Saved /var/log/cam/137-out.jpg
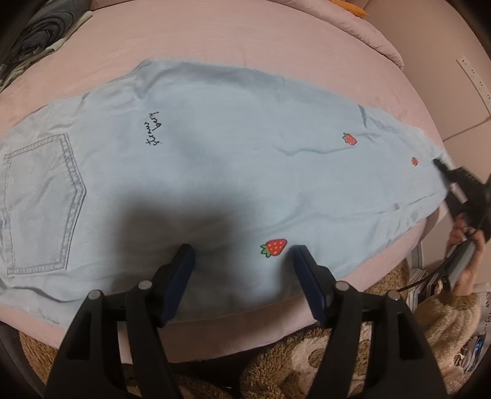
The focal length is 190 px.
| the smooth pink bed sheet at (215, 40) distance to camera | 0.175 m |
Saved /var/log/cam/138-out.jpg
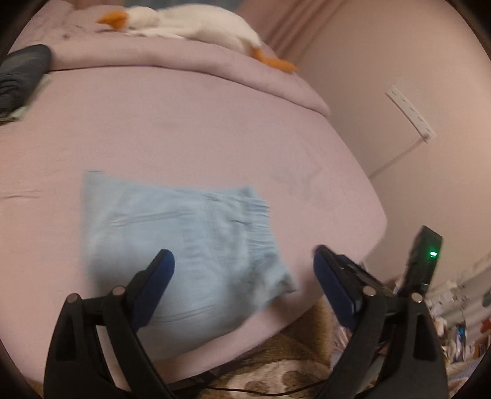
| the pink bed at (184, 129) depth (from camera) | 0.332 m |
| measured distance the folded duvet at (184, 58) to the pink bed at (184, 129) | 0.321 m |
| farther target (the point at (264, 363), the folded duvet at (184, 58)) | The folded duvet at (184, 58) |
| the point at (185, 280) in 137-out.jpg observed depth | 0.093 m |
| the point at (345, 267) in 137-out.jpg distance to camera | 0.138 m |
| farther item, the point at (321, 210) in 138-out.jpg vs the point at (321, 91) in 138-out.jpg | The point at (321, 91) in 138-out.jpg |
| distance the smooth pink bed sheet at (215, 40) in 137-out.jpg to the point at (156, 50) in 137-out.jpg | 0.077 m |
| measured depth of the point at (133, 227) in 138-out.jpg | 0.187 m |
